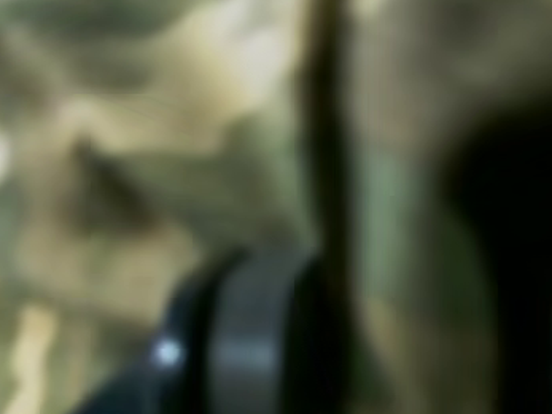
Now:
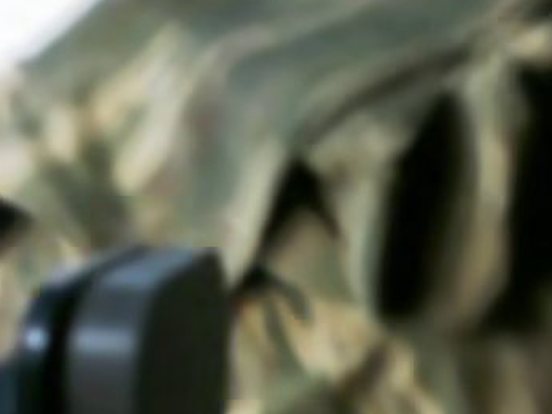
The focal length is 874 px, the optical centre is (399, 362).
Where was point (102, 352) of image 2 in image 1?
moved
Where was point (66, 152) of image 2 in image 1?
out of view
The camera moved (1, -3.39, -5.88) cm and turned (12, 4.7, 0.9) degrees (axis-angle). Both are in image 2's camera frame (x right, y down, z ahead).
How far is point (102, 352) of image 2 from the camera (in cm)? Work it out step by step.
In image 1: it moved, so can't triangulate
Depth: about 8.1 cm
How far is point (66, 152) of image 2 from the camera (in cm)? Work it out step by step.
In image 1: out of view, so can't triangulate
Depth: about 27.1 cm
